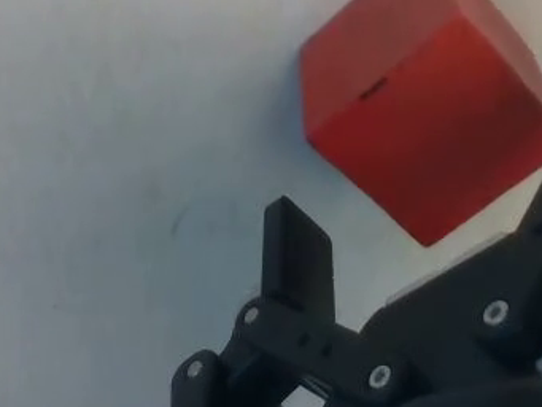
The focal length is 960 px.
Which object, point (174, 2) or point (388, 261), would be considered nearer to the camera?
point (174, 2)

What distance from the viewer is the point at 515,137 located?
0.237 m

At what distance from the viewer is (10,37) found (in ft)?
0.916

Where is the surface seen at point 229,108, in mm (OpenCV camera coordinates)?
(-12, -28, 292)

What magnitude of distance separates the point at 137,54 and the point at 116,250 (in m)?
0.072

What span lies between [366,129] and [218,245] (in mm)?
100

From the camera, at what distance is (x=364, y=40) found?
24.8 cm

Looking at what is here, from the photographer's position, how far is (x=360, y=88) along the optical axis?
9.21 inches

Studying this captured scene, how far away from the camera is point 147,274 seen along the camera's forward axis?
1.076 feet

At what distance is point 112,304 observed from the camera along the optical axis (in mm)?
336

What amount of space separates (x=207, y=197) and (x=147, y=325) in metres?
0.059

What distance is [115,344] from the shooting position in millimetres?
346

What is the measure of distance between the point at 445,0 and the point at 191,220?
4.84 inches

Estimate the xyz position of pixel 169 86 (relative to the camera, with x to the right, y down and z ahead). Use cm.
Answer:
(-3.0, -3.4, 28.8)

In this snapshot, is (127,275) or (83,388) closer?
(127,275)

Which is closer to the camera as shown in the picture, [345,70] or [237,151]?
[345,70]

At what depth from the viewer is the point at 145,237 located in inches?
12.57
